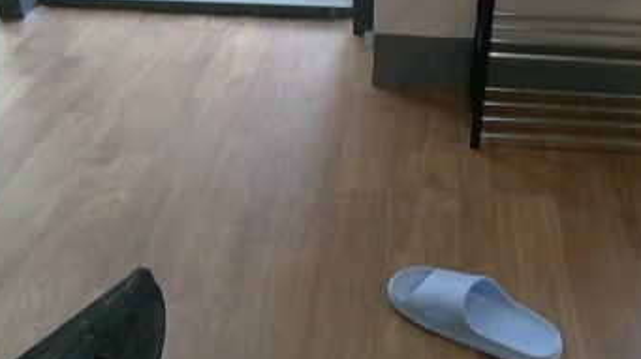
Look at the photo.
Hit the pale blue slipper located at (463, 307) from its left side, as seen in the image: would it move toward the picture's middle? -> No.
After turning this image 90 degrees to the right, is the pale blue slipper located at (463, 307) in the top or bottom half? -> Bottom.
